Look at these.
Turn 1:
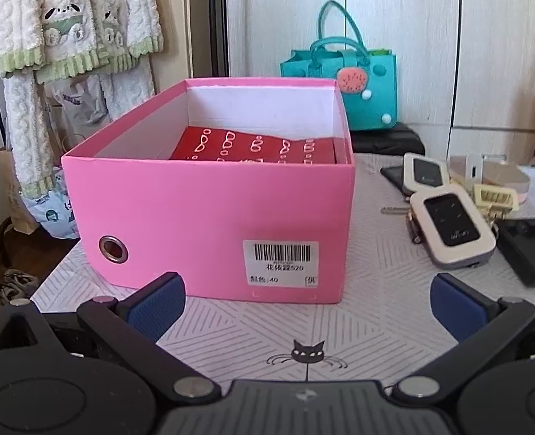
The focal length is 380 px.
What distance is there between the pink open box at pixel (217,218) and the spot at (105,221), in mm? 91
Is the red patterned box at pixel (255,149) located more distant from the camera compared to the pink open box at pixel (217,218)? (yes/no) Yes
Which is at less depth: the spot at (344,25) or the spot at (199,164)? spot at (199,164)
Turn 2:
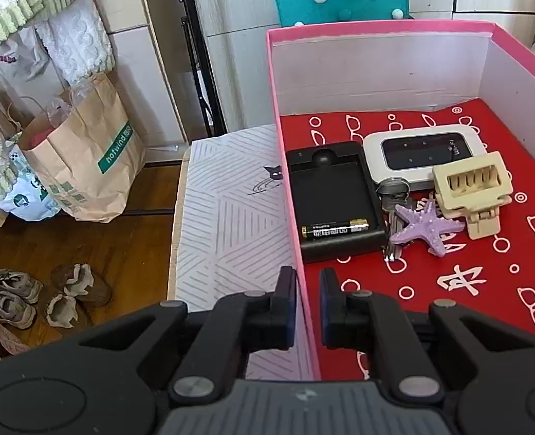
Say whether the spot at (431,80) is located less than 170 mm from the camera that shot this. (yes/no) No
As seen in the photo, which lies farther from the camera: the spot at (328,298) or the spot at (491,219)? spot at (491,219)
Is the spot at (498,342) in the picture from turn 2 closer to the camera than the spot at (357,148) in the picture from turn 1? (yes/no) Yes
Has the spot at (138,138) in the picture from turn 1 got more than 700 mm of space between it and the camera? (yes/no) No
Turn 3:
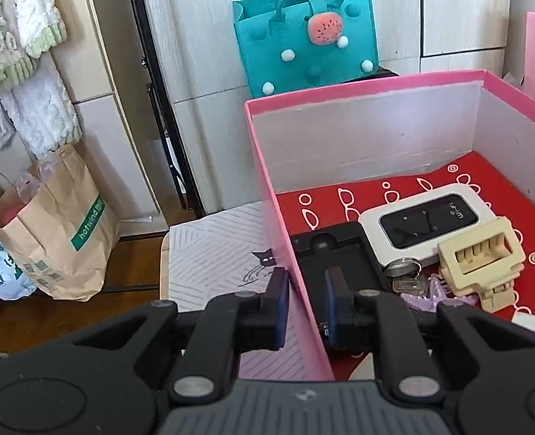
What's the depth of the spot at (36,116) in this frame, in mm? 905
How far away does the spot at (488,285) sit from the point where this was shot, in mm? 203
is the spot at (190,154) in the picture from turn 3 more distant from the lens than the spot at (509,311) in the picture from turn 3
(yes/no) Yes
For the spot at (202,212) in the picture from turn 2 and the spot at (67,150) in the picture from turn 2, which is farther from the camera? spot at (67,150) in the picture from turn 2
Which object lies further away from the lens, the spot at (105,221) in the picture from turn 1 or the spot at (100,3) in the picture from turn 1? spot at (100,3) in the picture from turn 1
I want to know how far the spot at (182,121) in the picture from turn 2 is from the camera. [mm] 1294
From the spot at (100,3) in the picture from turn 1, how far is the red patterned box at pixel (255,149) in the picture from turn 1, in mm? 856
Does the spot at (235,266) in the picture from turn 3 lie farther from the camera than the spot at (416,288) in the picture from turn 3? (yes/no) Yes
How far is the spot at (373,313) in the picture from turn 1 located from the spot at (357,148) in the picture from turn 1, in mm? 773
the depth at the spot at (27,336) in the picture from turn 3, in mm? 1049
